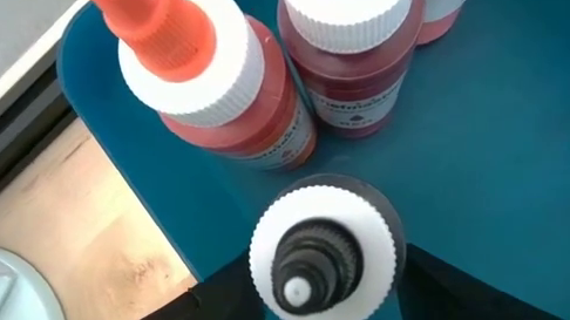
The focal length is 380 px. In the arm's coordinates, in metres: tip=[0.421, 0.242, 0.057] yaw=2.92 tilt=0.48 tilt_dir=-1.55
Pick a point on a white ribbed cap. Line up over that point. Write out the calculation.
White ribbed cap: pixel (373, 260)
Where the gripper would land: (335, 263)
Gap right in the picture ≈ 0.009 m
Gap up in the picture ≈ 0.003 m
Picture right, in the arm's axes = (cos(yaw), sin(yaw)) = (cos(2.92), sin(2.92)) = (-0.976, 0.220)
Picture up, in the arm's axes = (-sin(yaw), cos(yaw)) = (-0.220, -0.976)
Move = gap right * picture right + gap up * picture up = 0.009 * (-0.976, 0.220) + 0.003 * (-0.220, -0.976) = (-0.009, -0.001) m
Goal = tip + move = (0.421, 0.242) + (-0.009, -0.001) = (0.412, 0.241) m
Distance to move = sqrt((-0.009)^2 + (-0.001)^2) = 0.009 m
Lined up before the move (within 0.02 m)? 0.009 < 0.02, so yes
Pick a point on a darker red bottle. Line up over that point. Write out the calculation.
Darker red bottle: pixel (351, 53)
Where the gripper would land: (335, 263)
Gap right in the picture ≈ 0.005 m
Gap up in the picture ≈ 0.044 m
Picture right, in the arm's axes = (cos(yaw), sin(yaw)) = (cos(2.92), sin(2.92)) = (-0.976, 0.220)
Picture up, in the arm's axes = (-sin(yaw), cos(yaw)) = (-0.220, -0.976)
Move = gap right * picture right + gap up * picture up = 0.005 * (-0.976, 0.220) + 0.044 * (-0.220, -0.976) = (-0.015, -0.042) m
Goal = tip + move = (0.421, 0.242) + (-0.015, -0.042) = (0.406, 0.200) m
Distance to move = sqrt((-0.015)^2 + (-0.042)^2) = 0.045 m
Lined up before the move (within 0.02 m)? 0.045 >= 0.02, so no
